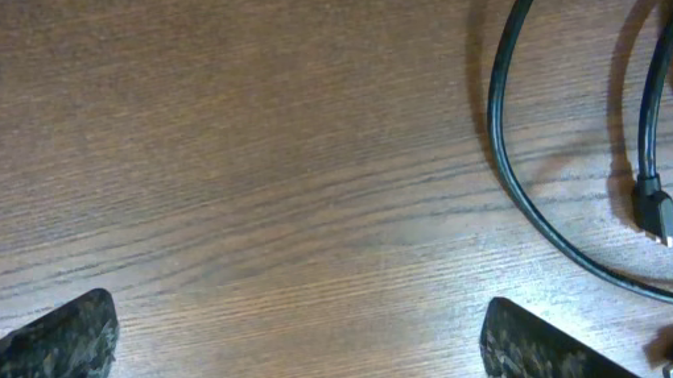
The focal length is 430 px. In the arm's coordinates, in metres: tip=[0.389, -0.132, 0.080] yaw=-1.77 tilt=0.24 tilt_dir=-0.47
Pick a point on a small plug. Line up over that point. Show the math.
Small plug: at (655, 212)
Spot straight below the gripper: (292, 199)
Error right in the picture ≈ 0.159 m
Error up in the picture ≈ -0.007 m
Picture right, in the arm's axes = (cos(yaw), sin(yaw)) = (cos(-1.77), sin(-1.77)) = (-0.198, -0.980)
Picture up, in the arm's axes = (-sin(yaw), cos(yaw)) = (0.980, -0.198)
Move = error right * picture right + error up * picture up = 0.159 * (-0.198, -0.980) + (-0.007) * (0.980, -0.198) = (-0.038, -0.154) m
New position = tip + move = (0.389, -0.132) + (-0.038, -0.154) = (0.351, -0.286) m
Distance to move = sqrt((-0.038)^2 + (-0.154)^2) = 0.159 m
Lined up to begin with (within 0.02 m)? 0.159 >= 0.02, so no
